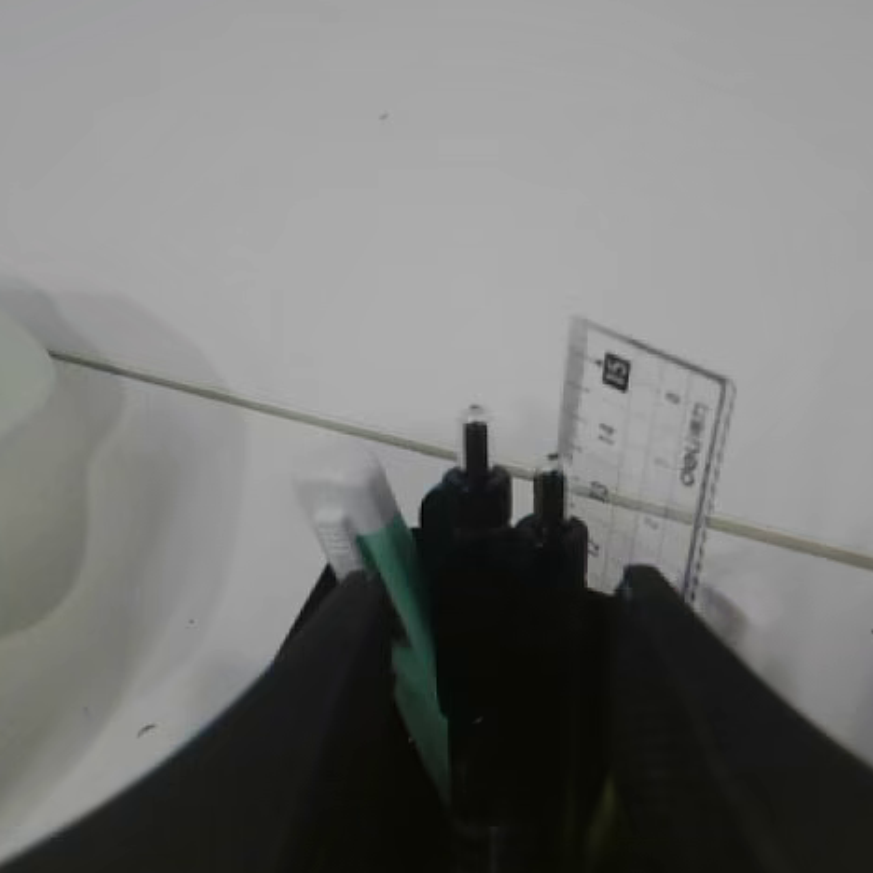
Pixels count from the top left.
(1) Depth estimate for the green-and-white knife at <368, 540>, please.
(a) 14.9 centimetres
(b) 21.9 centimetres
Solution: a
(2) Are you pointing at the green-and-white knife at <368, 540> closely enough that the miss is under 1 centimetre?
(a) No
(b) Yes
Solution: a
